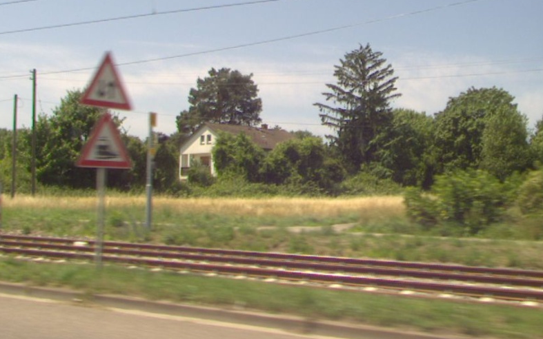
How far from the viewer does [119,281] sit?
8177 mm

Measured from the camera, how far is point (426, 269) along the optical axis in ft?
46.0

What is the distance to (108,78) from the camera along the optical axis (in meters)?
8.99

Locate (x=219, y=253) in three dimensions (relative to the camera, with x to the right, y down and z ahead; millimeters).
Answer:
(-1268, 1989, 16629)

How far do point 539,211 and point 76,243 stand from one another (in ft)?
49.1

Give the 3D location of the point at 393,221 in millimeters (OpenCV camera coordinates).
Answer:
(4142, 1702, 22786)

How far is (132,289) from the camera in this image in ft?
25.9

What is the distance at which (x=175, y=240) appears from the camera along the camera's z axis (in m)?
18.3

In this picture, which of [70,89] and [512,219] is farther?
[70,89]

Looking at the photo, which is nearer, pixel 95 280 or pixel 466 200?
pixel 95 280

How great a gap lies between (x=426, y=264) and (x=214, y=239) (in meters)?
6.05

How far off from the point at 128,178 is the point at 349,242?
5832 centimetres

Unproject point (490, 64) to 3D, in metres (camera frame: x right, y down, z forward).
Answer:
(11.87, -5.45, 36.00)

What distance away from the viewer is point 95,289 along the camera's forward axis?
8079 millimetres

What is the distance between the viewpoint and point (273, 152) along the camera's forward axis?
257ft

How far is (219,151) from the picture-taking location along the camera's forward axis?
76843 mm

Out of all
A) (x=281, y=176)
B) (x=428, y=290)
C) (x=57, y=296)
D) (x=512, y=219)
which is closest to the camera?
(x=57, y=296)

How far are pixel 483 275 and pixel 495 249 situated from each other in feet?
5.28

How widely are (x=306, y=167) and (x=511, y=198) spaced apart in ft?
182

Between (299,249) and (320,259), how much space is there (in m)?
1.34

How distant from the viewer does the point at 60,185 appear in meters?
61.7

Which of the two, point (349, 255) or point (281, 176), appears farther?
point (281, 176)

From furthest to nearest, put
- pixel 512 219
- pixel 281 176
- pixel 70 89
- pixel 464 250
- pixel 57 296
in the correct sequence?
pixel 281 176 → pixel 70 89 → pixel 512 219 → pixel 464 250 → pixel 57 296
